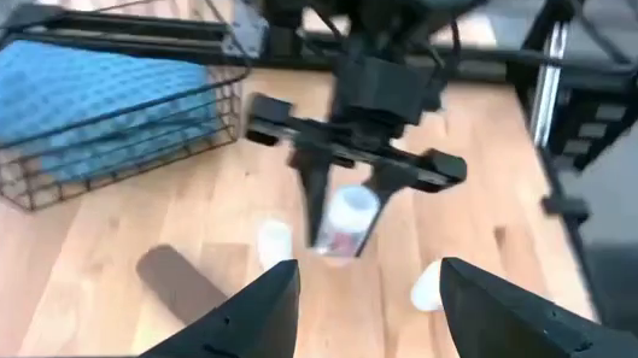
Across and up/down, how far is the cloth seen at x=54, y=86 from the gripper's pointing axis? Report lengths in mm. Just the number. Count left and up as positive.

[289, 34]

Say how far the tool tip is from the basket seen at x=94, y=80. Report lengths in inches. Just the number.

16.5

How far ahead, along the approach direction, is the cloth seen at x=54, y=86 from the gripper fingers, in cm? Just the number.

30.2

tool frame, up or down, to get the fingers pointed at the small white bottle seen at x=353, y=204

down

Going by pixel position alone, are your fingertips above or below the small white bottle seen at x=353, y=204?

Below

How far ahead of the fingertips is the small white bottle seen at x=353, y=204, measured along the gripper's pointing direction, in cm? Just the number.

14.5

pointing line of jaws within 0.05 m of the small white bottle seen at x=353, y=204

Yes

